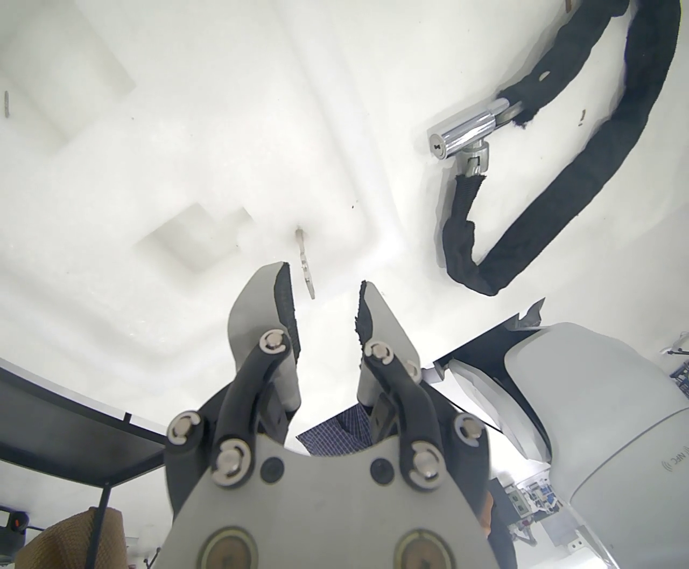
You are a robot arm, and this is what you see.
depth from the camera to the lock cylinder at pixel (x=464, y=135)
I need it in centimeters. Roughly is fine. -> 15 cm
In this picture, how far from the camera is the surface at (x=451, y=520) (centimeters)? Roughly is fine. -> 5 cm
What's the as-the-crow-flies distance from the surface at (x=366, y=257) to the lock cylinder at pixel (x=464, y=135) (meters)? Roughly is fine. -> 0.10 m
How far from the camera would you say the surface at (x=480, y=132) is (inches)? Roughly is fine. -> 6 in
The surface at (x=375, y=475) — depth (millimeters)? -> 58 mm
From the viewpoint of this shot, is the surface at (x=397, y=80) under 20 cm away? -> yes
